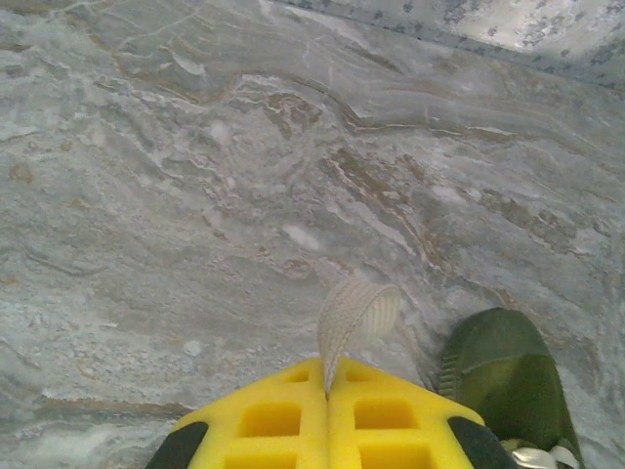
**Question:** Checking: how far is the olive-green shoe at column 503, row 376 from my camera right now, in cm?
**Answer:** 27.6 cm

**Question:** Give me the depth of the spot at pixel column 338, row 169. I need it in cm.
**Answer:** 34.1 cm

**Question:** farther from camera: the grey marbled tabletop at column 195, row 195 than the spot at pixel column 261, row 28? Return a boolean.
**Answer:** false

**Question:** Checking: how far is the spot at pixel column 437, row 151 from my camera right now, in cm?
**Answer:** 38.4 cm

